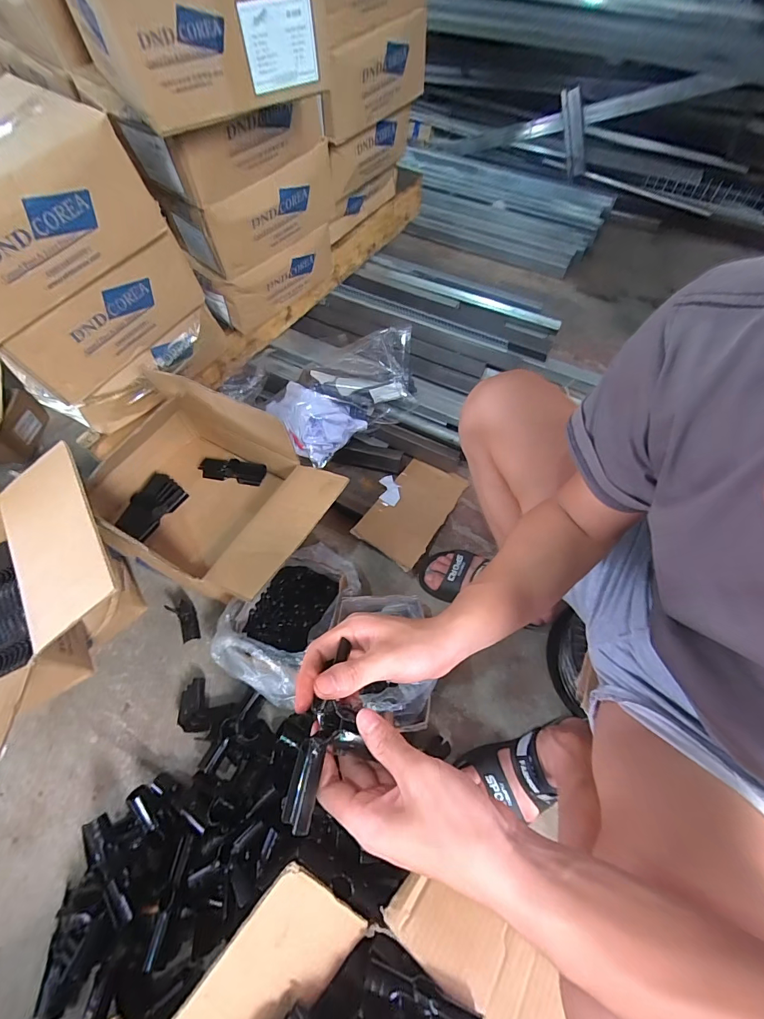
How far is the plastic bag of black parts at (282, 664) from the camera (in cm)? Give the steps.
Opposite edges: (323, 544), (244, 684)
Actual span ~ 28.7 cm
Span in pixels = sqrt((323 - 244)**2 + (684 - 544)**2) = 161 px
Focal length ~ 400 px
Depth = focal length * actual span / span in pixels = 400 * 28.7 / 161 = 71.3 cm
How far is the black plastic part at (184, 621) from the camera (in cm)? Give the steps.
Opposite edges: (178, 602), (197, 640)
Actual span ~ 8.0 cm
Span in pixels = sqrt((197 - 178)**2 + (640 - 602)**2) = 42 px
Depth = focal length * actual span / span in pixels = 400 * 8.0 / 42 = 76.2 cm
